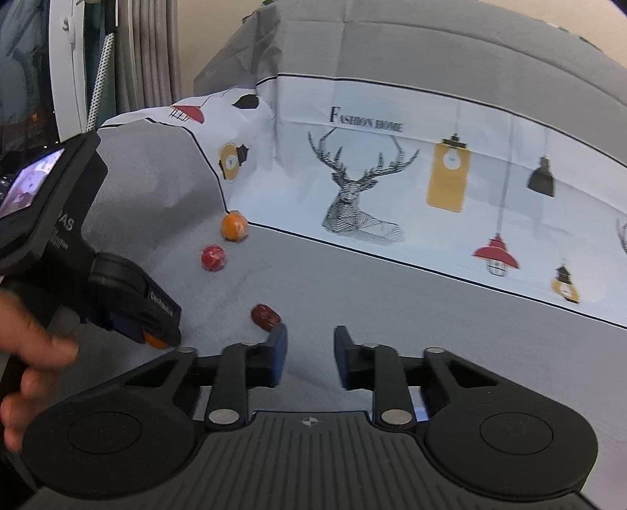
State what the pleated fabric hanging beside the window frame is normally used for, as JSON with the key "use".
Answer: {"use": "covering a window to block light and give privacy"}
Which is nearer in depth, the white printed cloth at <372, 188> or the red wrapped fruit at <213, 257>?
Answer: the red wrapped fruit
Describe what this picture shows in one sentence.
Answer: A black two-jawed gripper faces a few small red and orange items on a grey and white printed cloth, while a hand holds a black device with a screen at the left.
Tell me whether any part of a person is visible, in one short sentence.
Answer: Yes, a person's fingers are visible at the left edge.
